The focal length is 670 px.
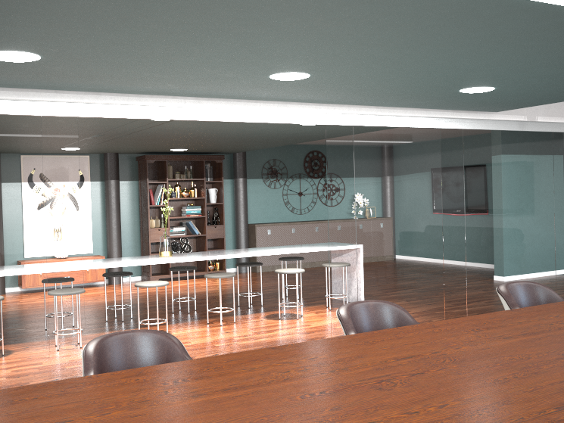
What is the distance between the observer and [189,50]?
331 cm

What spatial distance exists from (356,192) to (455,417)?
158 inches

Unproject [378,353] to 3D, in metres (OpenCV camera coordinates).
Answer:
(0.36, 0.53, 2.49)

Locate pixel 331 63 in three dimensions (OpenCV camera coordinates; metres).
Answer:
(0.27, -0.83, 3.74)

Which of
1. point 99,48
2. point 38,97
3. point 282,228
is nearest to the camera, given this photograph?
point 99,48

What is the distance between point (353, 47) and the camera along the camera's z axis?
3.35 meters

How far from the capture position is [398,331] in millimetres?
2889

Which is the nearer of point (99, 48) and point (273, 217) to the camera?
point (99, 48)

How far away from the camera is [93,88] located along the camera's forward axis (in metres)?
4.34

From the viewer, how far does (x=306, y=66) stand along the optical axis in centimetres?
383

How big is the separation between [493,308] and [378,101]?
2517 mm

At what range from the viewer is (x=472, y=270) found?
6.41 metres

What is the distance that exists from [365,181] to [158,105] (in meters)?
1.94

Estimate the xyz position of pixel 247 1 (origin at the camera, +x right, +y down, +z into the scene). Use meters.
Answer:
(-0.13, -0.78, 2.50)

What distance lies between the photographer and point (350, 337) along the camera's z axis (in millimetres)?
2794

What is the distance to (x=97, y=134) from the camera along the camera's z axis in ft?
24.2

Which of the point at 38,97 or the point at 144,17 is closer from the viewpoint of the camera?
the point at 144,17

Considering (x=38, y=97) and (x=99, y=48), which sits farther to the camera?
(x=38, y=97)

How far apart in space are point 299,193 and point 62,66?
8784 millimetres

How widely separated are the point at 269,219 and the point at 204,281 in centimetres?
205

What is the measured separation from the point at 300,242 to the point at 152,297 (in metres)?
3.64

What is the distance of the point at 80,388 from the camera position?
2142 mm

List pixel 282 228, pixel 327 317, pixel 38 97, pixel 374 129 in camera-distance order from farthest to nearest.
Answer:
pixel 282 228 → pixel 327 317 → pixel 374 129 → pixel 38 97
